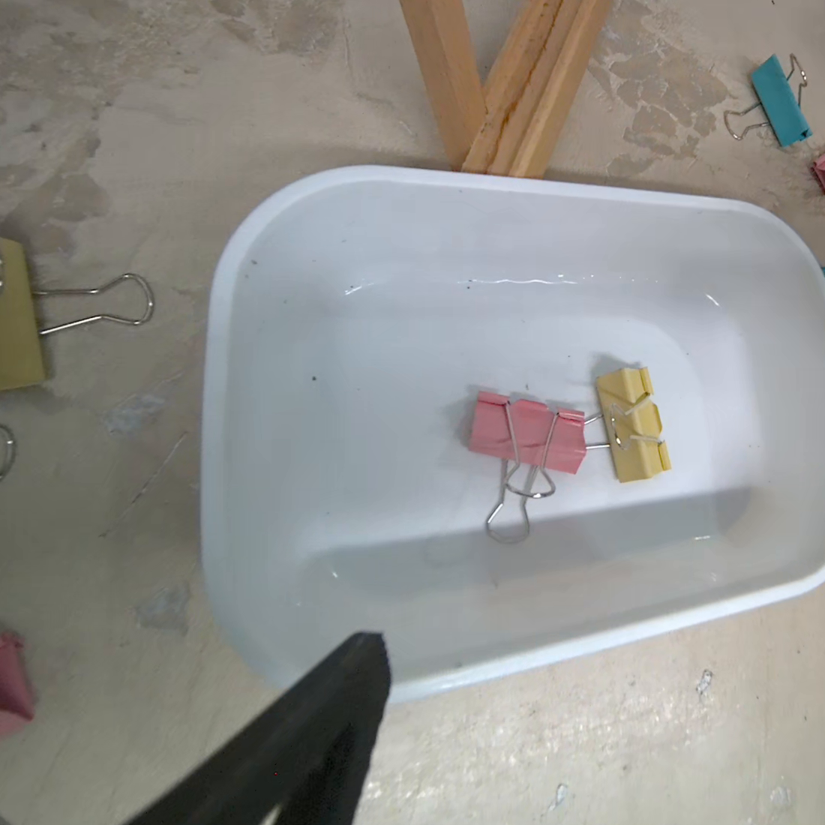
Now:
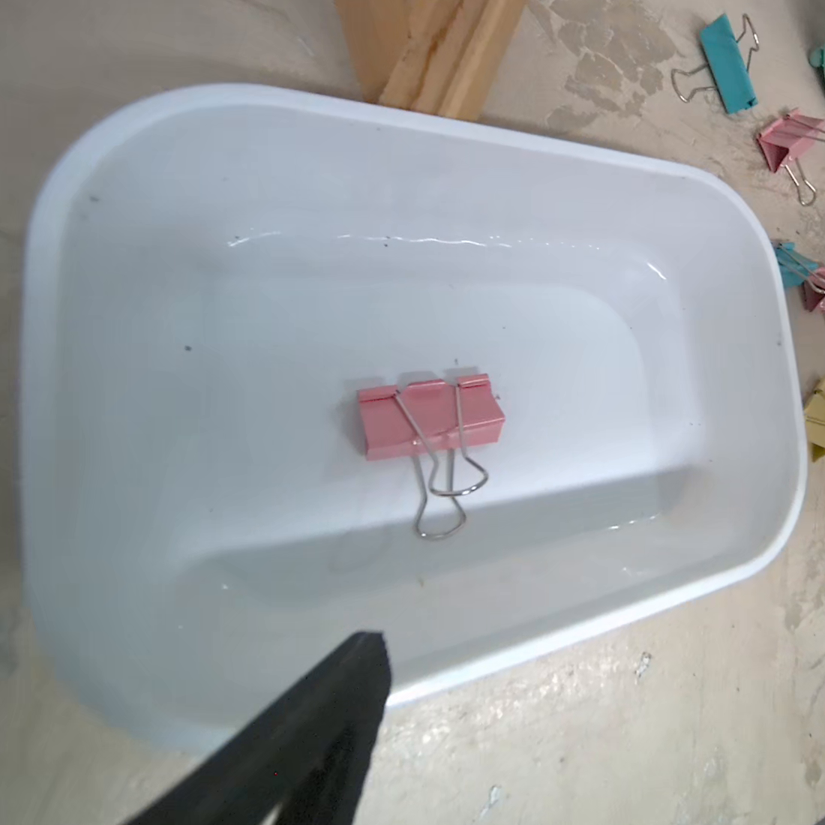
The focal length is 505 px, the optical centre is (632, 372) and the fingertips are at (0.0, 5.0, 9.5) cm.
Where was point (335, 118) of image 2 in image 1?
[427, 186]
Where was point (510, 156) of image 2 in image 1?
[571, 205]
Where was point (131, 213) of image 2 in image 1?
[278, 272]
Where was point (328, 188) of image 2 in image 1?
[421, 243]
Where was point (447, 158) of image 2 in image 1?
[517, 211]
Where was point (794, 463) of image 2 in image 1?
out of view
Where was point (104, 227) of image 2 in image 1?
[260, 284]
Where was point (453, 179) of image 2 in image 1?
[523, 228]
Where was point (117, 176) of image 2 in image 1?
[269, 245]
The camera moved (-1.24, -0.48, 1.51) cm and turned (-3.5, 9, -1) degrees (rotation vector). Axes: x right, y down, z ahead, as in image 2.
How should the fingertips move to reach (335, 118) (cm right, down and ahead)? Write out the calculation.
Match in image 1: (427, 186)
Lens distortion: small
Corrected for the turn = (427, 186) rotated by (3.5, -9, 1) degrees = (324, 128)
Shift in x = 324 - 335 = -11 px
Pixels from centre = 324 - 632 = -308 px
Depth = (focal length * move right - pixels from centre * move ahead) / shift = (505 * (-1.24) - (-308) * 1.51) / (-11) = (-626.2 - (-465.08)) / (-11) = -161.12 / (-11) = 14.6 cm
Right of the camera ≈ -8.6 cm
Down from the camera ≈ -6.9 cm
Offset = (right, down, depth) - fingertips = (-8.6, -6.9, 14.6) - (0.0, 5.0, 9.5) = (-8.6, -11.9, 5.1) cm
If I closed now, would that point be between the fingertips? no
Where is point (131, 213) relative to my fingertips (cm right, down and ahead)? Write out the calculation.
Match in image 1: (278, 272)
Lens distortion: small
Corrected for the turn = (278, 272) rotated by (3.5, -9, 1) degrees = (139, 215)
Shift in x = 139 - 131 = 8 px, too small to triangulate
Depth by eye ≈ 13.3 cm
Right of the camera ≈ -13.2 cm
Down from the camera ≈ -3.9 cm
Offset = (right, down, depth) - fingertips = (-13.2, -3.9, 13.3) - (0.0, 5.0, 9.5) = (-13.2, -8.9, 3.8) cm
If I closed now, would that point be between the fingertips? no
